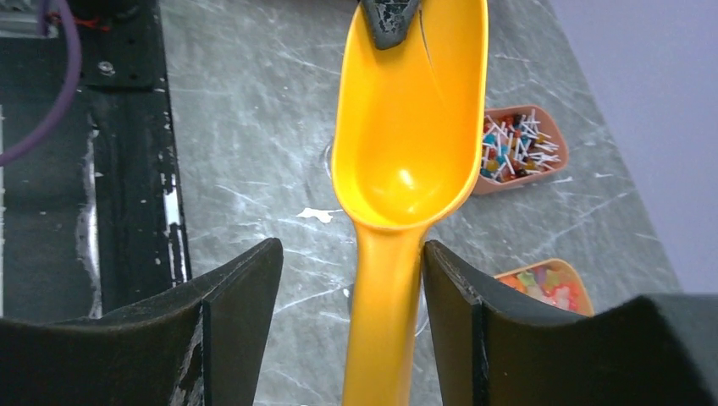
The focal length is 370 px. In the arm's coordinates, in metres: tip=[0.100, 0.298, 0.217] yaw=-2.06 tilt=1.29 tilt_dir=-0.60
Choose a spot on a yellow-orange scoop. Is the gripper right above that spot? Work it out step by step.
Yellow-orange scoop: at (410, 114)
Going straight down, the gripper lands at: (351, 247)
Gap right in the image ~ 0.018 m
Gap up in the image ~ 0.057 m
Image right, in the arm's axes = (cos(yaw), sin(yaw)) = (cos(-2.06), sin(-2.06)) = (-0.470, -0.883)
Image up, in the arm's axes = (-sin(yaw), cos(yaw)) = (0.883, -0.470)
Move = gap right * image right + gap up * image up = 0.018 * (-0.470, -0.883) + 0.057 * (0.883, -0.470) = (0.042, -0.043) m
Goal = tip + move = (0.100, 0.298) + (0.042, -0.043) = (0.142, 0.255) m
Length of the move = sqrt(0.042**2 + (-0.043)**2) = 0.060 m
Lined up (within 0.02 m)? 0.060 >= 0.02, so no
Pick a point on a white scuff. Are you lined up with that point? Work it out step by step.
White scuff: at (323, 215)
Going straight down, the gripper lands at: (351, 247)
Gap right in the image ~ 0.043 m, ignoring height (the point only appears left of the landing spot because of the viewpoint)
Gap up in the image ~ 0.094 m
Image right, in the arm's axes = (cos(yaw), sin(yaw)) = (cos(-2.06), sin(-2.06)) = (-0.470, -0.883)
Image up, in the arm's axes = (-sin(yaw), cos(yaw)) = (0.883, -0.470)
Move = gap right * image right + gap up * image up = 0.043 * (-0.470, -0.883) + 0.094 * (0.883, -0.470) = (0.063, -0.082) m
Goal = tip + move = (0.100, 0.298) + (0.063, -0.082) = (0.163, 0.216) m
Length of the move = sqrt(0.063**2 + (-0.082)**2) = 0.103 m
Lined up (within 0.02 m)? 0.103 >= 0.02, so no
